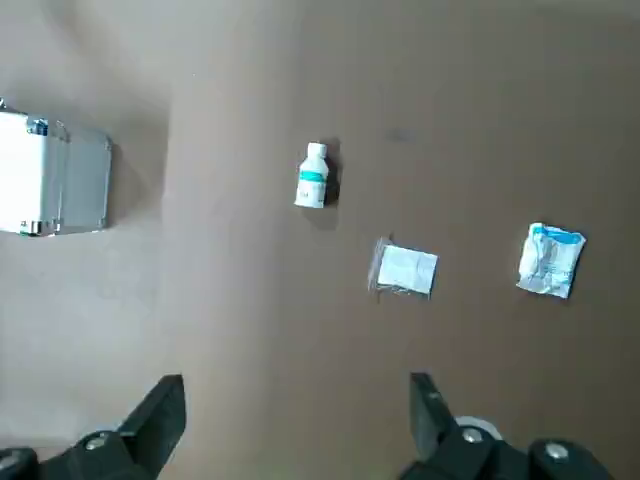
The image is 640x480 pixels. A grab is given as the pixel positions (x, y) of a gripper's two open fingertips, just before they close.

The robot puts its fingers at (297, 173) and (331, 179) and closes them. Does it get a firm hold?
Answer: Yes

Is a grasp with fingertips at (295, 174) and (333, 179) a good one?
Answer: Yes

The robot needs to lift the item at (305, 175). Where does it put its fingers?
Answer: [[295, 173], [333, 178]]

